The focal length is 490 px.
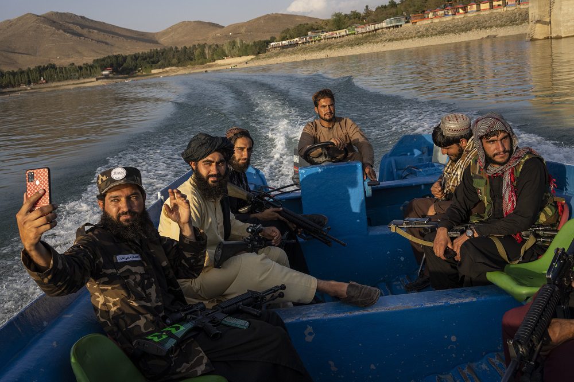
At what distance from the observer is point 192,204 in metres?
2.74

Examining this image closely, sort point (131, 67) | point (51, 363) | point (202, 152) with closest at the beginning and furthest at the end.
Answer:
point (51, 363)
point (202, 152)
point (131, 67)

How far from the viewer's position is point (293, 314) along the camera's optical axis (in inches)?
97.0

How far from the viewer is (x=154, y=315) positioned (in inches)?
80.0

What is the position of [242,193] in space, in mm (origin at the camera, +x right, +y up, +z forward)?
(-333, -15, 3701)

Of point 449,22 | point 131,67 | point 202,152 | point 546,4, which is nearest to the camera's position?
point 202,152

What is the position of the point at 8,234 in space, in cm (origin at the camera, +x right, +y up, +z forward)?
(-343, -53, 608)

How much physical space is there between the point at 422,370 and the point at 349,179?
1461 mm

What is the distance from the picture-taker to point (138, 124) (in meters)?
14.9

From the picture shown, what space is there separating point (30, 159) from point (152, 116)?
5371mm

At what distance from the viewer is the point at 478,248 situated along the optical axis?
2.70 meters

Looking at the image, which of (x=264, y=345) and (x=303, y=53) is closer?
(x=264, y=345)

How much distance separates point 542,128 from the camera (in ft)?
29.0

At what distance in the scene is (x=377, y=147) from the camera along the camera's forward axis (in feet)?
29.3

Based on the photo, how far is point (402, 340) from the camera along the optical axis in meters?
2.45

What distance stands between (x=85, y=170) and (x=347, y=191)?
22.9 ft

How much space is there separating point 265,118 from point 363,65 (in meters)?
19.0

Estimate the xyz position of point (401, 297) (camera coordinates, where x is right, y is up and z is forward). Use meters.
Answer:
(0.58, -0.54, 2.51)

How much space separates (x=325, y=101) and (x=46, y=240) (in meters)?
3.61

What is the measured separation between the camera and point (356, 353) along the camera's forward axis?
245 cm

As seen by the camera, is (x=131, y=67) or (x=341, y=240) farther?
(x=131, y=67)

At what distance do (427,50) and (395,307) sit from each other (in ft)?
126

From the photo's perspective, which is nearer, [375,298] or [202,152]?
[375,298]
